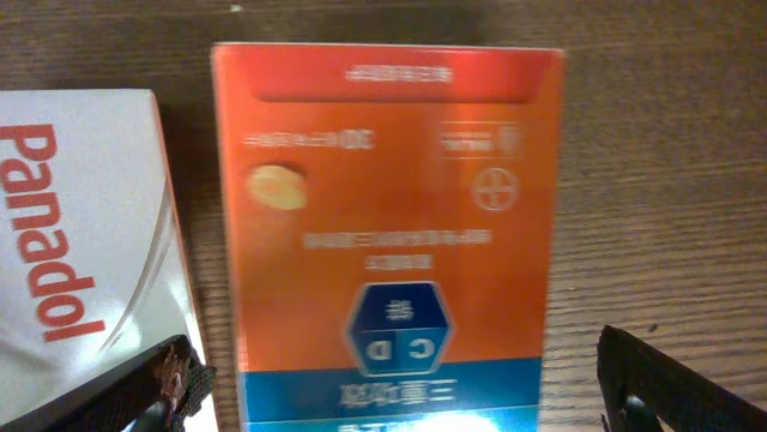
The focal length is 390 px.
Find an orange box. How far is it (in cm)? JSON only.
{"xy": [390, 142], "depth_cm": 7.6}
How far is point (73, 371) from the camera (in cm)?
9.4
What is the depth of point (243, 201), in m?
0.076
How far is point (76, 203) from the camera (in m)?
0.087
